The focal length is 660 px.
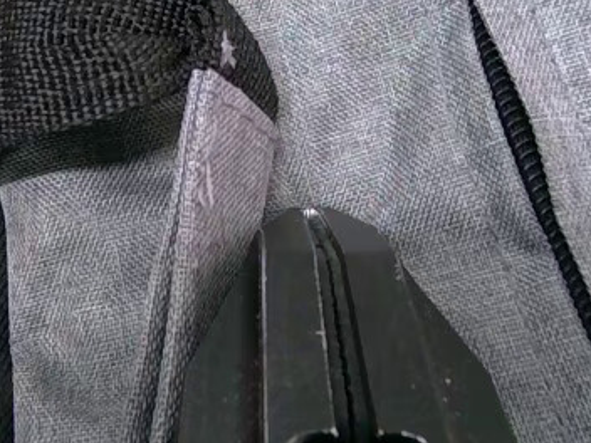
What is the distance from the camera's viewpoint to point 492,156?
0.096 metres

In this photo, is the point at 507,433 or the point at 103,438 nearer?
the point at 507,433

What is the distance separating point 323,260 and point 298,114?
34 millimetres

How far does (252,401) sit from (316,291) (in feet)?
0.047

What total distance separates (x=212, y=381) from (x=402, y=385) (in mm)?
18

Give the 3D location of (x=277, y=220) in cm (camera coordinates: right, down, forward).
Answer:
(-0.2, 0.0, 8.2)

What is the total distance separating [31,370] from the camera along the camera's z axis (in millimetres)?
96

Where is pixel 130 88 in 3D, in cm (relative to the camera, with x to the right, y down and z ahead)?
(-2.4, -1.9, 9.2)

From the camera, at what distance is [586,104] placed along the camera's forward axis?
0.094 m

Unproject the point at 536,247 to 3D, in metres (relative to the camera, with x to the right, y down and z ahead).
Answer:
(0.034, 0.004, 0.094)

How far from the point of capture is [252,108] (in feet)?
0.313

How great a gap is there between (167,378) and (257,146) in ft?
0.117

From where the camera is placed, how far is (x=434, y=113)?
10.0cm

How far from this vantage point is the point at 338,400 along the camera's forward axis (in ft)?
0.207

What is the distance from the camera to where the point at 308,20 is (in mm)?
105

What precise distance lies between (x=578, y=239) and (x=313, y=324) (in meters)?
0.044

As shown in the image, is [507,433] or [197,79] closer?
[507,433]

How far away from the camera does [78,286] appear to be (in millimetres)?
99

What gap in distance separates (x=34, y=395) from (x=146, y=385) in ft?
0.079

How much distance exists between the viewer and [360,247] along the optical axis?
0.255 feet

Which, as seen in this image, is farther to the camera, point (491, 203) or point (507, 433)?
point (491, 203)
